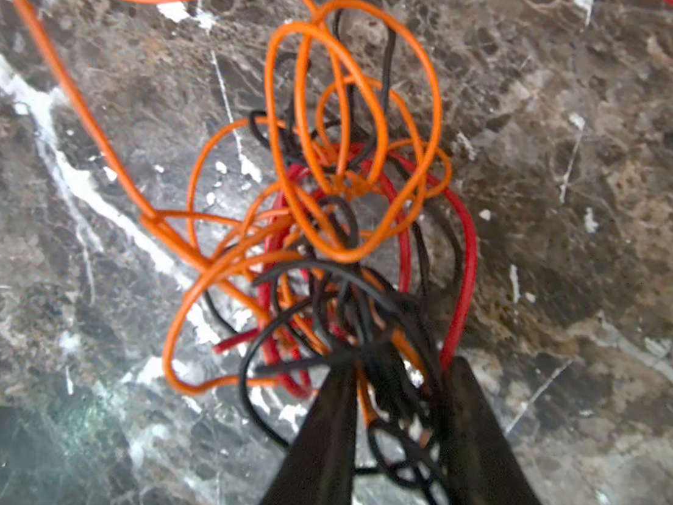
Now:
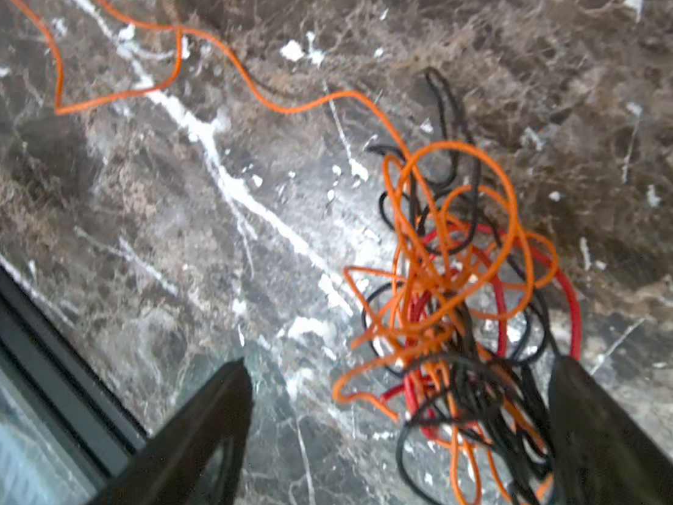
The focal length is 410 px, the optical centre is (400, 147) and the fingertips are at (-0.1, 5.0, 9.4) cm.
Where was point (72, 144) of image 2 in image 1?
out of view
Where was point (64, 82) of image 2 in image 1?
out of view
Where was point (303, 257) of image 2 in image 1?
[167, 277]
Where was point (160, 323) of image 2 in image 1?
out of view
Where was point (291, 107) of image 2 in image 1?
[165, 81]
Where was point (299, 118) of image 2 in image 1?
[175, 96]
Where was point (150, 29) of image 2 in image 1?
out of view
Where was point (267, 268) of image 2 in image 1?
[114, 290]
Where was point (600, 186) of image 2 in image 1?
[536, 206]
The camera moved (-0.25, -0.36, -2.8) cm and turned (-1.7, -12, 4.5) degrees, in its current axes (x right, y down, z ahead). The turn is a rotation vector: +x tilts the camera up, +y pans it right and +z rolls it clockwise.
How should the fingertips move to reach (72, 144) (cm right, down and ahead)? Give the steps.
Same point in image 1: out of view, so can't triangulate
Depth ≈ 23.3 cm
Right of the camera = (x − centre x) × depth / focal length = (72 − 400) × 23.3 / 410 = -18.6 cm
Down from the camera = (y − centre y) × depth / focal length = (144 − 147) × 23.3 / 410 = -0.2 cm
From the fingertips = (right, down, depth) − fingertips = (-18.6, -0.2, 23.3) − (-0.1, 5.0, 9.4) = (-18.5, -5.2, 13.9) cm
Between the fingers? no
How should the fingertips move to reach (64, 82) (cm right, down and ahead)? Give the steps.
Same point in image 1: out of view, so can't triangulate
Depth ≈ 23.2 cm
Right of the camera ≈ -19.1 cm
Down from the camera ≈ -3.4 cm
From the fingertips = (right, down, depth) − fingertips = (-19.1, -3.4, 23.2) − (-0.1, 5.0, 9.4) = (-19.0, -8.4, 13.8) cm
Between the fingers? no
